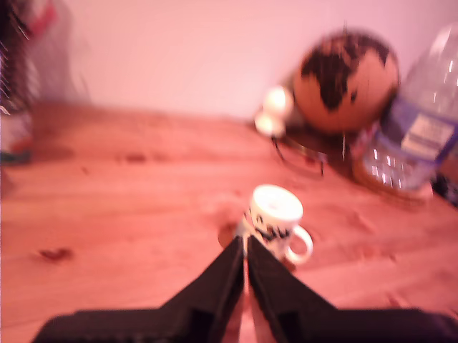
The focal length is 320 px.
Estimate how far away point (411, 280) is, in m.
0.509
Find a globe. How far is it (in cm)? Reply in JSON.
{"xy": [346, 81], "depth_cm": 69.8}
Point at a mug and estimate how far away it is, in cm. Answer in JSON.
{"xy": [270, 219], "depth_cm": 41.6}
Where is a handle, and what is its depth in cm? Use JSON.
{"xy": [296, 259], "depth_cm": 47.1}
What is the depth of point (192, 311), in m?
0.061
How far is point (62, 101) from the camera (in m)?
0.661
